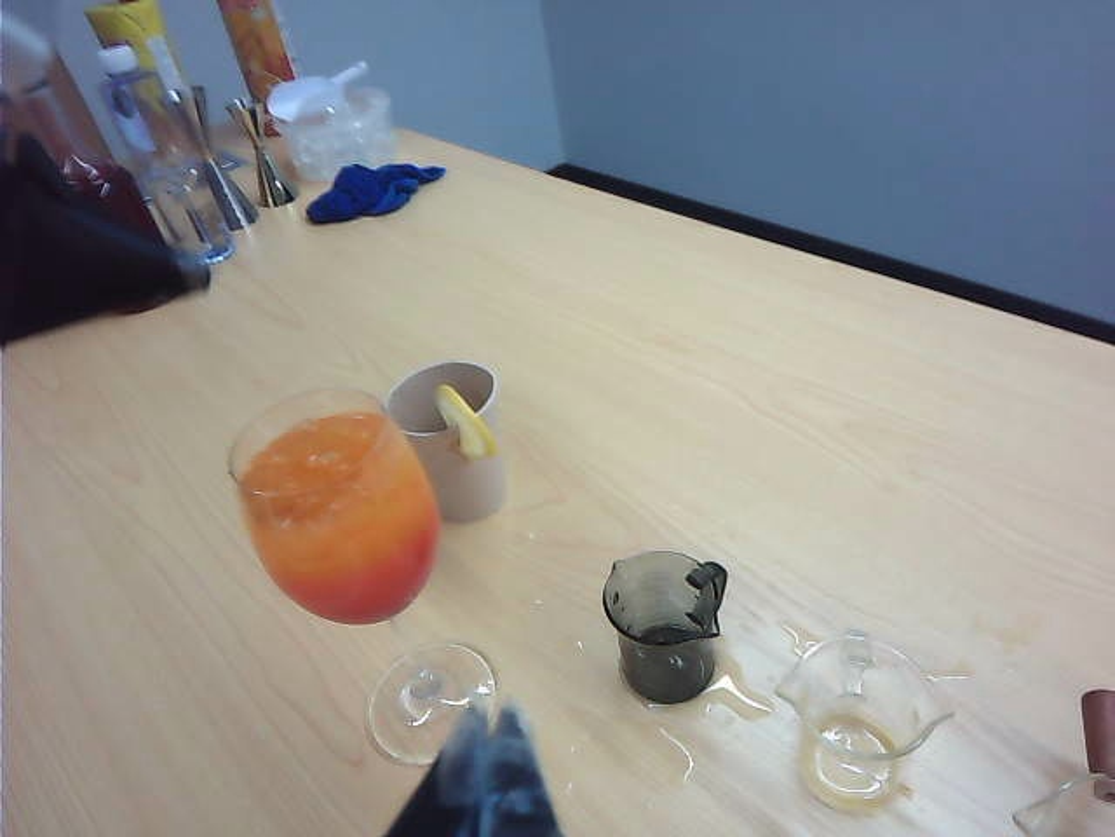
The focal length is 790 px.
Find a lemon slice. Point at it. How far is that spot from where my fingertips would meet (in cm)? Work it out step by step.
Where the fingertips would meet: at (493, 724), depth ~ 9.6 cm
Lemon slice: at (478, 443), depth ~ 48.5 cm
Forward = object depth - fingertip depth = 48.5 - 9.6 = 38.9 cm
Right of the fingertips ~ -4.6 cm
Down from the fingertips ~ -2.0 cm
Straight-line distance = sqrt(forward**2 + right**2 + down**2) = sqrt(38.9**2 + (-4.6)**2 + (-2.0)**2) = 39.2 cm
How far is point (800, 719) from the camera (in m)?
0.411
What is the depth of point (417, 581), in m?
0.346
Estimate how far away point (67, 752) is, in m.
0.457
